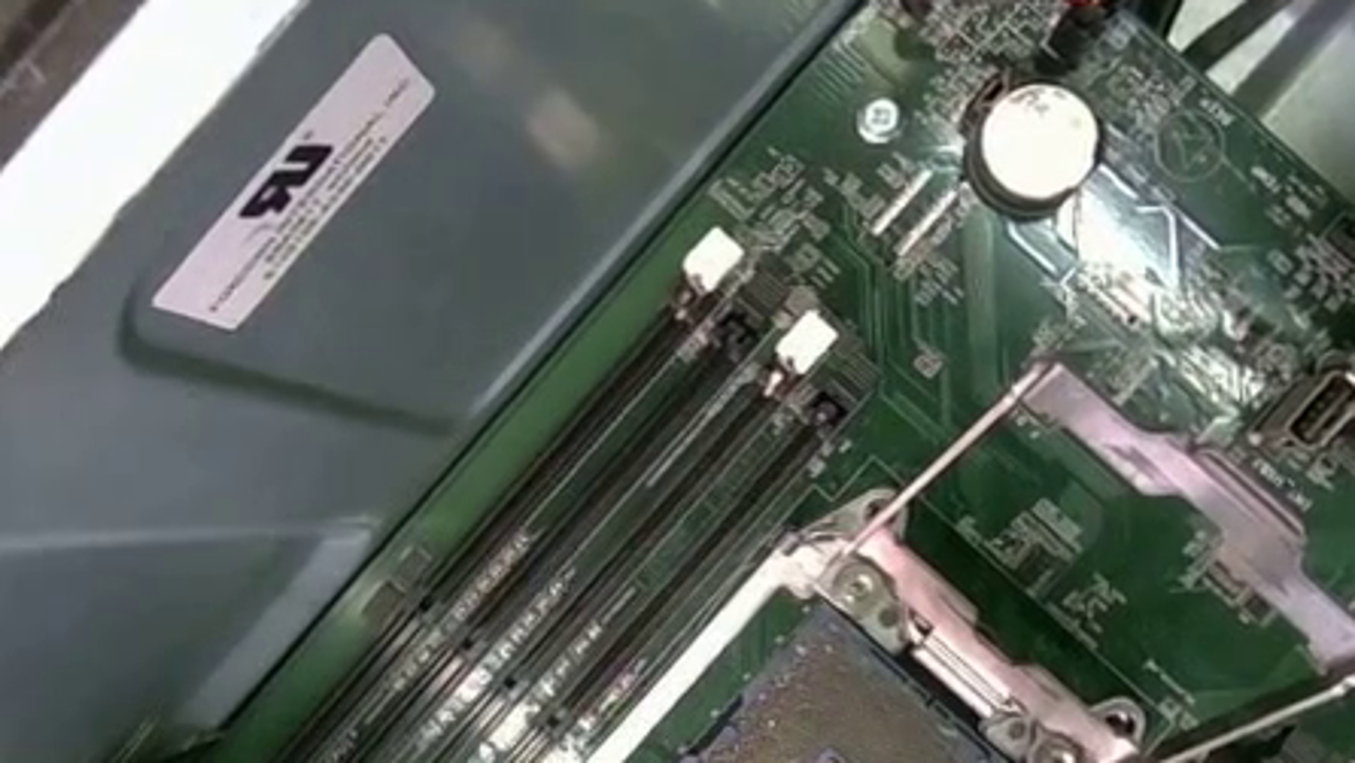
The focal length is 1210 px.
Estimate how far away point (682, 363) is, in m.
0.21
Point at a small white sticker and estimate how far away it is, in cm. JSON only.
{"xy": [287, 202], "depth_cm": 10.6}
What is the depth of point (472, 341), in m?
0.18
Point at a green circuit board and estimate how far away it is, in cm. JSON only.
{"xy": [1204, 278], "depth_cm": 21.1}
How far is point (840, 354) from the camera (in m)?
0.21
